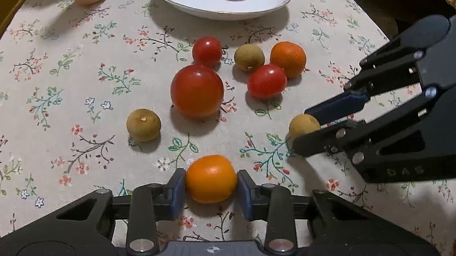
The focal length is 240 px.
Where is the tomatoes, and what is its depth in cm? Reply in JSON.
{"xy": [196, 90], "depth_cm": 17.0}
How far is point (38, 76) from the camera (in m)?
0.206
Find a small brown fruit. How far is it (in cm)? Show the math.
Location: (143, 124)
Edges: (139, 108), (147, 141)
Span in the image = sqrt((147 - 139)^2 + (141 - 108)^2) = 34 px
Physical span ≈ 2.5 cm
Distance = focal length * physical span / span in the image = 240 * 2.5 / 34 = 17.6 cm
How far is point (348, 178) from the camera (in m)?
0.174
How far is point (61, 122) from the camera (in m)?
0.183
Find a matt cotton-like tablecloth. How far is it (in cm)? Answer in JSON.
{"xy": [55, 84], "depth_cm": 20.3}
